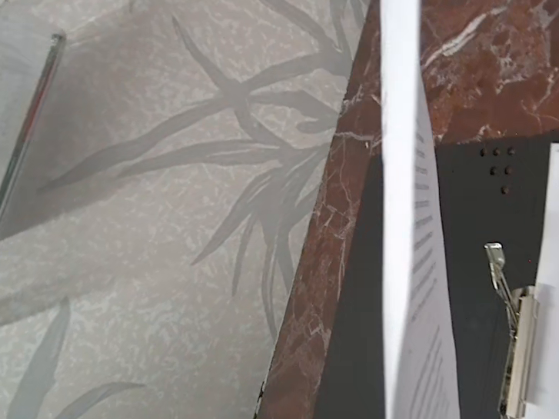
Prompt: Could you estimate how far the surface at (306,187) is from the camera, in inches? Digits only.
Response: 30.9

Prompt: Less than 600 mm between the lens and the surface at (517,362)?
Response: Yes.

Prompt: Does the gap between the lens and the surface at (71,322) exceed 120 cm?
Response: No.

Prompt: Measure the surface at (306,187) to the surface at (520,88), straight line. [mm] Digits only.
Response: 428

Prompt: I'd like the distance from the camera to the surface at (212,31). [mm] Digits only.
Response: 715

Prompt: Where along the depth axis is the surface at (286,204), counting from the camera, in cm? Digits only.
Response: 77.9

